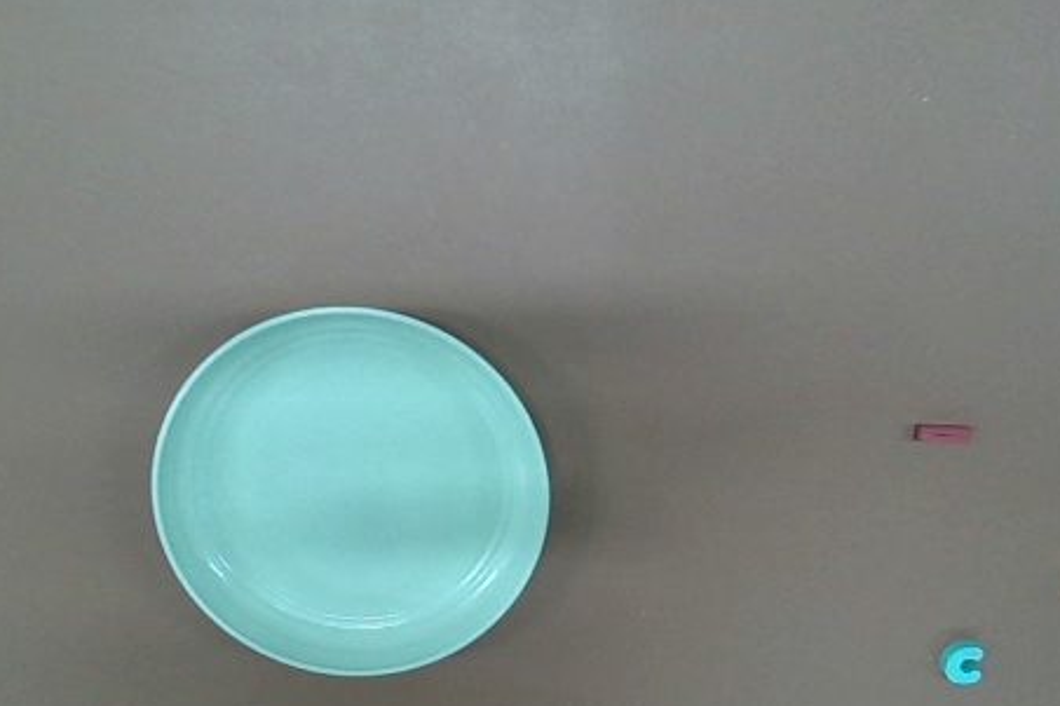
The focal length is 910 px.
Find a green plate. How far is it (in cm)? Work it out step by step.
Position in the image: (352, 474)
Edge pixels: (153, 491), (547, 491)
Apparent size = 547 - 153 = 394 px
True size ~ 19.6 cm
Depth = focal length * true size / apparent size = 910 * 19.6 / 394 = 45.3 cm
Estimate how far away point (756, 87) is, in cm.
42.4
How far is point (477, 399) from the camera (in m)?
0.46
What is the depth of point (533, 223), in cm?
44.1
